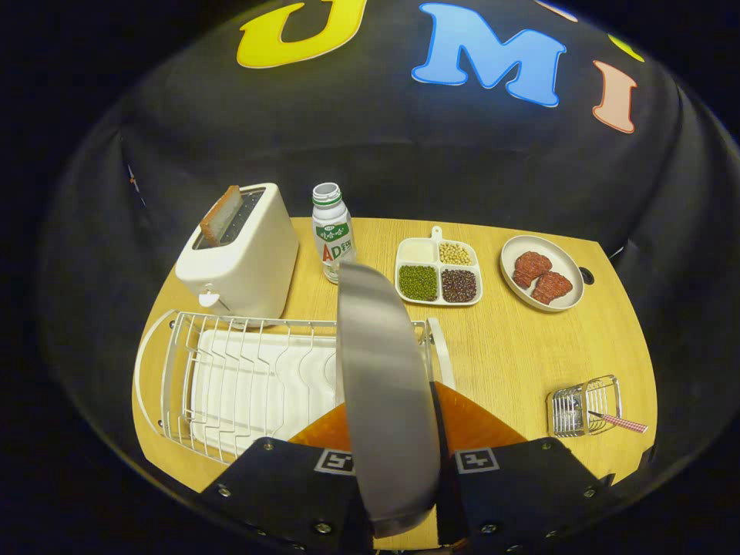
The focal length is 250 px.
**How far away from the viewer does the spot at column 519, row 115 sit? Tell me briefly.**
Roughly 36.7 centimeters.

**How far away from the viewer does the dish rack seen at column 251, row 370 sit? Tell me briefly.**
Roughly 34.0 centimeters.

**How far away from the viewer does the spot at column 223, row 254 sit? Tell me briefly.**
Roughly 28.8 centimeters.

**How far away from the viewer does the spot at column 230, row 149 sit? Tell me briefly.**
Roughly 44.4 centimeters.

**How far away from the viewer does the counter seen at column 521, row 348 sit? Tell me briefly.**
Roughly 35.0 centimeters.

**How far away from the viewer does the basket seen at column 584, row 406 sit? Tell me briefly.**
Roughly 19.2 centimeters.

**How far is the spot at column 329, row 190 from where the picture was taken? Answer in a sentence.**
I'd estimate 32.8 centimeters.

